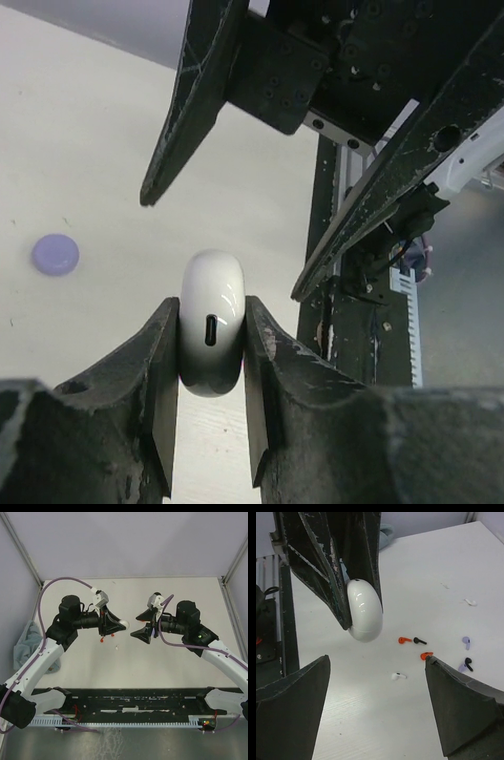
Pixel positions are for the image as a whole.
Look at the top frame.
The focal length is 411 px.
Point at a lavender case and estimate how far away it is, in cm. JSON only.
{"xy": [55, 254], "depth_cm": 45.2}
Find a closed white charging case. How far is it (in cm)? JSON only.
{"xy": [211, 323], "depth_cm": 11.6}
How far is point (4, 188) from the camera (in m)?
0.497
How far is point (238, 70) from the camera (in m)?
0.195
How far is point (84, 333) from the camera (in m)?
0.431
